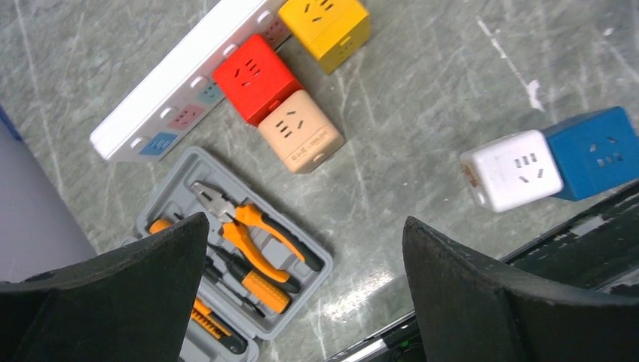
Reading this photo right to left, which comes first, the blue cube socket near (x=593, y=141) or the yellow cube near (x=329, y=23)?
the blue cube socket
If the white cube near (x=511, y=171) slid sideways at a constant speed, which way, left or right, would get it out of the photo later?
left
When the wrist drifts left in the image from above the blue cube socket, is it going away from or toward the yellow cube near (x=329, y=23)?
toward
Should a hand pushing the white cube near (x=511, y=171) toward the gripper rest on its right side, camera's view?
yes
